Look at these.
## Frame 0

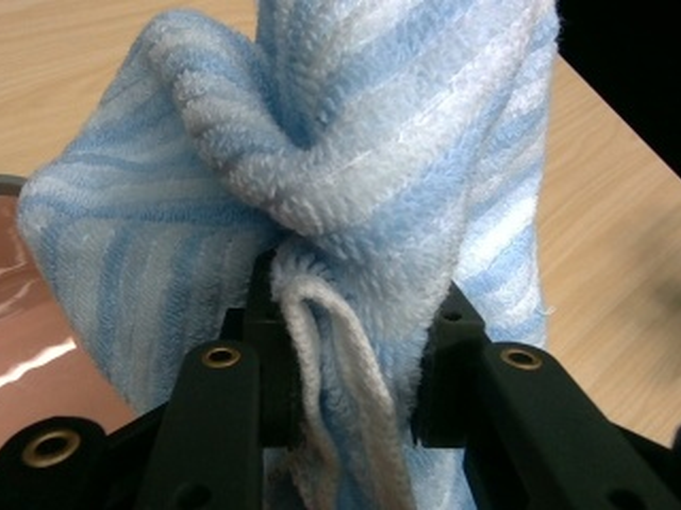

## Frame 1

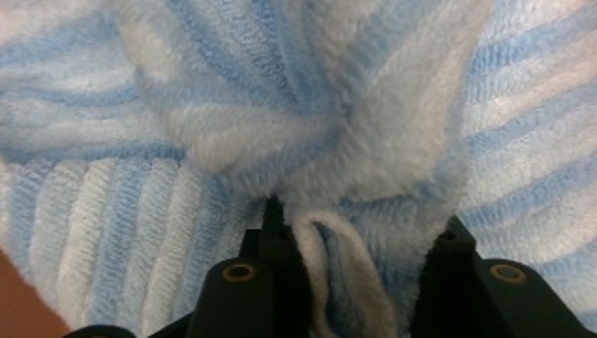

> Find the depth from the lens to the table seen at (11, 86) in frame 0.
approximately 30.7 centimeters
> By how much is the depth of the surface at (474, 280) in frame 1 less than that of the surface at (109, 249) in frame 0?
2.7 centimeters
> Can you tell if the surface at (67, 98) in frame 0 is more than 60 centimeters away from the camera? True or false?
false
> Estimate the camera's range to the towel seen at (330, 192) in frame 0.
approximately 7.2 centimeters
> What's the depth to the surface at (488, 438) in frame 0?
approximately 7.2 centimeters
